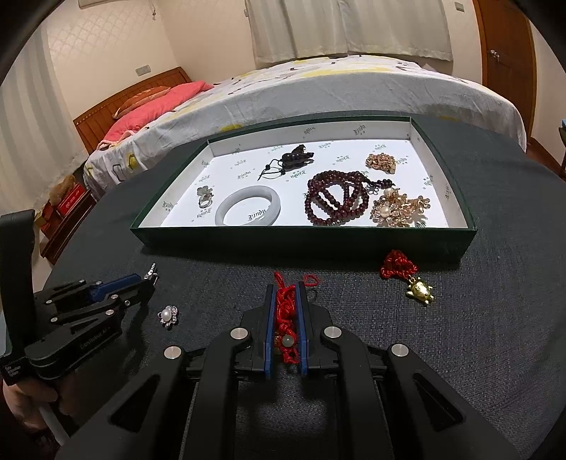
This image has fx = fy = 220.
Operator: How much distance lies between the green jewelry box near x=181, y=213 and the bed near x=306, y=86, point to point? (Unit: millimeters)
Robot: 410
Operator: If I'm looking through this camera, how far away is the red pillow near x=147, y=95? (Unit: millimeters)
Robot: 1003
